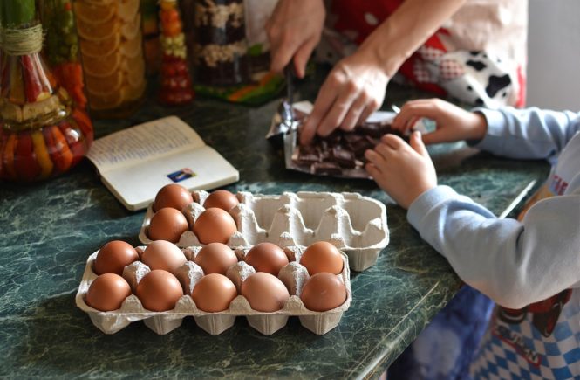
(1) Looking at this photo, what's the depth of the open notebook?
A: 7.3 feet
B: 1.6 feet
C: 2.6 feet
D: 4.4 feet
Solution: D
(2) From this vantage point, how far off is the spot at pixel (x=23, y=54)?
A: 1.9 feet
B: 2.8 feet
C: 4.0 feet
D: 1.3 feet
Solution: C
(3) I'd like the distance from the camera to the chocolate wrapper.
A: 4.4 feet
B: 2.3 feet
Solution: A
(4) Distance of the open egg carton at (x=214, y=320) from the lens?
A: 1.8 feet
B: 1.0 feet
C: 3.5 feet
D: 0.5 feet
Solution: C
